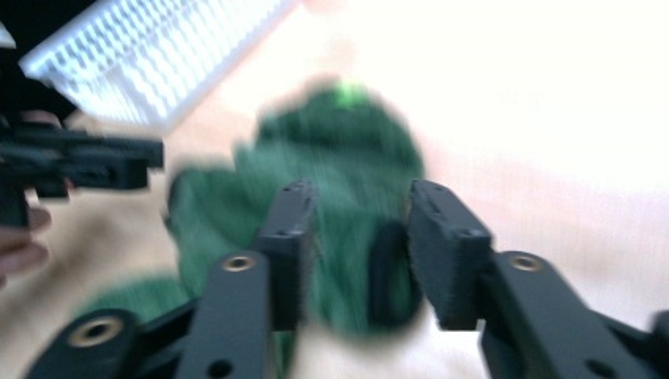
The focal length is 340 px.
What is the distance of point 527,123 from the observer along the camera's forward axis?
196 millimetres

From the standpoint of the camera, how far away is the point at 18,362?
0.227m

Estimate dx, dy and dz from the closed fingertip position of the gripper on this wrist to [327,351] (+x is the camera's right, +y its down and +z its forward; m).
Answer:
(-0.012, 0.067, 0.047)

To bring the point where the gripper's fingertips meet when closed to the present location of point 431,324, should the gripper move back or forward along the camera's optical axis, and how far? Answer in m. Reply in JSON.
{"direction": "forward", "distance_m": 0.039}

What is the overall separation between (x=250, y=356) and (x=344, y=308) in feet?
0.390

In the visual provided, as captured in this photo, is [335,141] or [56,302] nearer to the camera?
[335,141]

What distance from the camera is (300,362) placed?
160 millimetres

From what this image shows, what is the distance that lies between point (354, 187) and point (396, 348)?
0.085 m

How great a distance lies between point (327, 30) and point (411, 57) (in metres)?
0.121

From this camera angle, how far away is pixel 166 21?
0.324 m

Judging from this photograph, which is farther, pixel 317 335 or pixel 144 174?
pixel 144 174

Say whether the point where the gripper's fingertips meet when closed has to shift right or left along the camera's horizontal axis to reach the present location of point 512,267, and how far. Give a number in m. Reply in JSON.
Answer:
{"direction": "right", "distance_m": 0.026}

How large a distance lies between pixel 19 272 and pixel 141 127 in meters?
0.192

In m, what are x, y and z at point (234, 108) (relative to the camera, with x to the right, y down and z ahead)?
(-0.095, -0.079, 0.330)

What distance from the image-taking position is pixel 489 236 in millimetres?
70

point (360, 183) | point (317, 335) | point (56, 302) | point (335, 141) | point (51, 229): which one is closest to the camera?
point (317, 335)

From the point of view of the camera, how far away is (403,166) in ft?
0.661

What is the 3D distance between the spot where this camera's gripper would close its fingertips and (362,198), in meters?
0.073

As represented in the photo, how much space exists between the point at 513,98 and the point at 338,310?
0.543 ft

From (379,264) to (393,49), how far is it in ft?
0.676

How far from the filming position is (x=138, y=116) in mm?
354

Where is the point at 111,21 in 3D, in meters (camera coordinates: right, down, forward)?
(-0.292, -0.223, 0.447)

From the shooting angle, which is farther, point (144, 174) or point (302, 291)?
point (144, 174)

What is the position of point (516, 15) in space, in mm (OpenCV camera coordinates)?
(140, -134, 259)

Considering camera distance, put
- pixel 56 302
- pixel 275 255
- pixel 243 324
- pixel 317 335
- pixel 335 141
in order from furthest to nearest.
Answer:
pixel 56 302
pixel 335 141
pixel 317 335
pixel 275 255
pixel 243 324

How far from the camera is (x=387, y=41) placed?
0.303 m

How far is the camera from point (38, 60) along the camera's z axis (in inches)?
15.24
